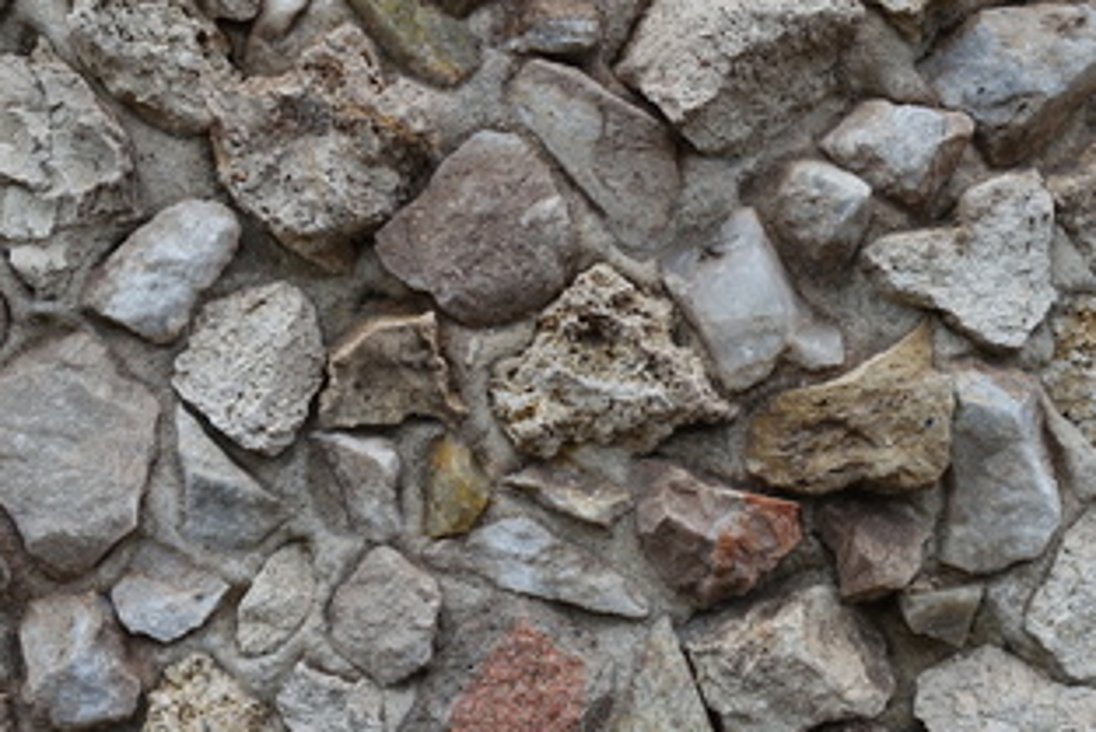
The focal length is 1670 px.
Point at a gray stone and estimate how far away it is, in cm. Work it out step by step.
Pixel: (604, 373)
Edge pixels: (495, 390), (698, 358)
Span in the image = √((698 − 495)² + (390 − 358)²) = 206 px
Actual span ≈ 6.1 cm
Distance = focal length × actual span / span in the image = 1670 × 6.1 / 206 = 49.5 cm
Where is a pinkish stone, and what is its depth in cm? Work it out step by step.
Pixel: (712, 534)
Edge pixels: (639, 509), (782, 558)
Span in the image = √((782 − 639)² + (558 − 509)²) = 151 px
Actual span ≈ 4.5 cm
Distance = focal length × actual span / span in the image = 1670 × 4.5 / 151 = 49.8 cm
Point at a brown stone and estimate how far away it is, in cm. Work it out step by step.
Pixel: (859, 425)
Edge pixels: (747, 464), (950, 397)
Span in the image = √((950 − 747)² + (464 − 397)²) = 214 px
Actual span ≈ 6.3 cm
Distance = focal length × actual span / span in the image = 1670 × 6.3 / 214 = 49.2 cm
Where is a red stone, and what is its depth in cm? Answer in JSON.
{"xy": [509, 730], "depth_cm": 49.8}
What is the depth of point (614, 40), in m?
0.500
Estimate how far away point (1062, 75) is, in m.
0.497
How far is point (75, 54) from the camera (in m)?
0.484
